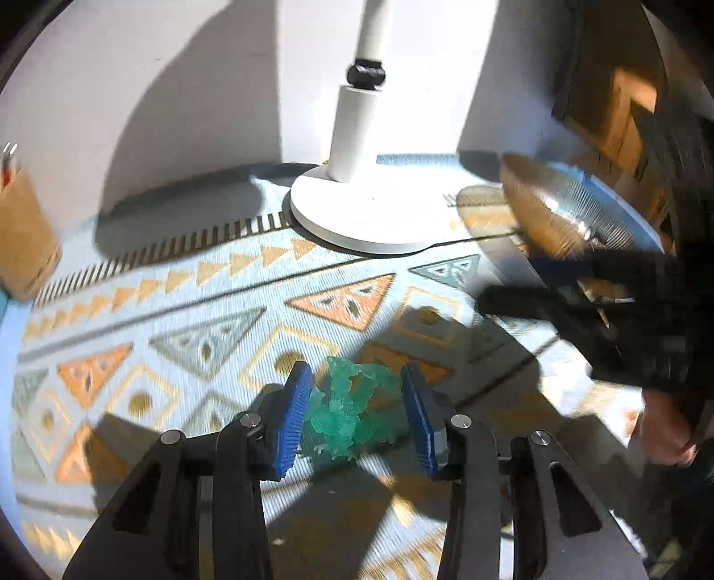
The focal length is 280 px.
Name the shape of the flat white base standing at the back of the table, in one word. Round
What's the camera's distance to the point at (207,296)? ~17.4cm
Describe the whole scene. A dark gripper with blue ridged pads reaches over a table covered by a cloth with triangles and other geometric patterns, with a translucent green object between its fingers. Behind it are a white stand with a round base, a tan holder at the left and a shiny metallic bowl at the right. Strong light casts dark shadows across the cloth and the pale wall.
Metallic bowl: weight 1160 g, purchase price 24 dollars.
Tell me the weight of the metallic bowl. The metallic bowl weighs 1160 g.
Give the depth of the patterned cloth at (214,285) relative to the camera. ~18.1cm
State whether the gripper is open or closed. Open, at least partly
